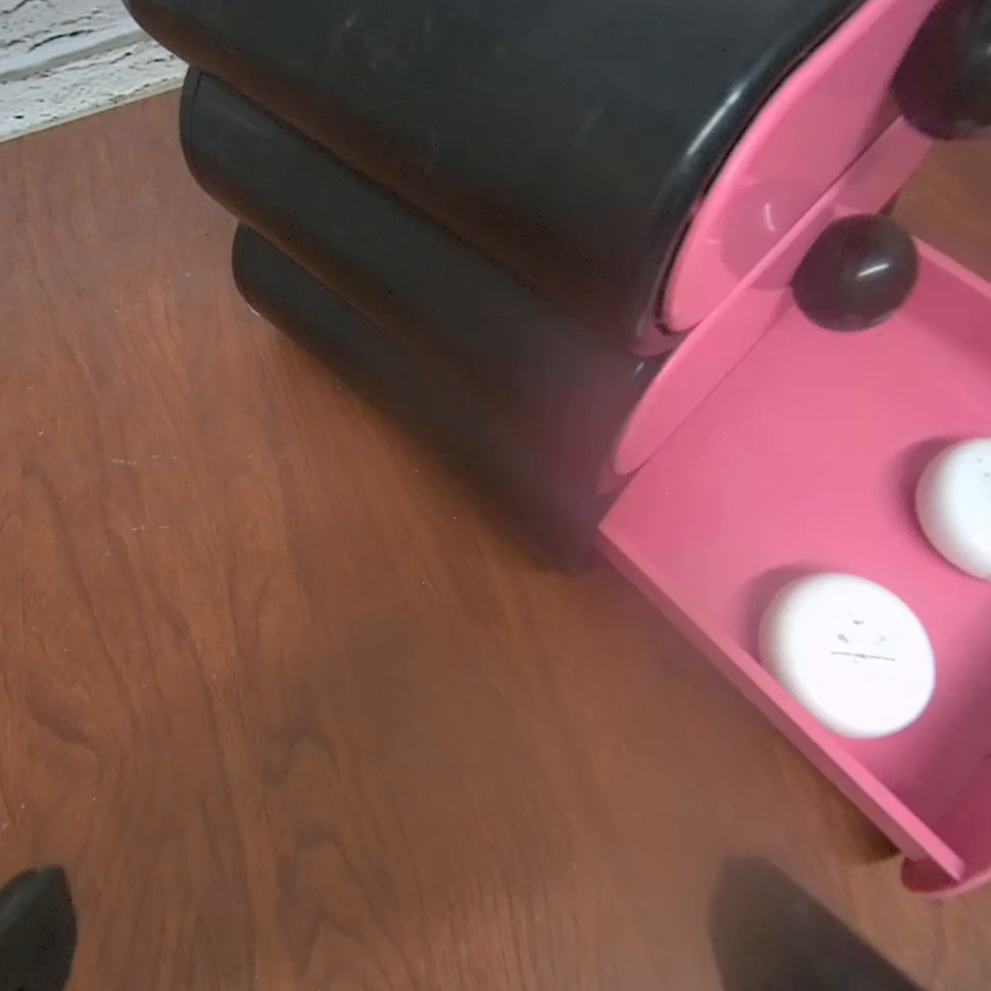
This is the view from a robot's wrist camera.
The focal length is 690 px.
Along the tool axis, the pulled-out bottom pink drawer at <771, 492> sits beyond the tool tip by 17.4 centimetres.
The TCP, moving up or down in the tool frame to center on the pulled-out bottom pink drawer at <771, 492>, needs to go 3.2 centimetres down.
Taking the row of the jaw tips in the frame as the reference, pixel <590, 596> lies above it.
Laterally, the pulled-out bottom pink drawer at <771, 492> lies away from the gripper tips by 14.4 centimetres to the right.
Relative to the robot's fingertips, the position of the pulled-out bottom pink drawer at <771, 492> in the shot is higher.
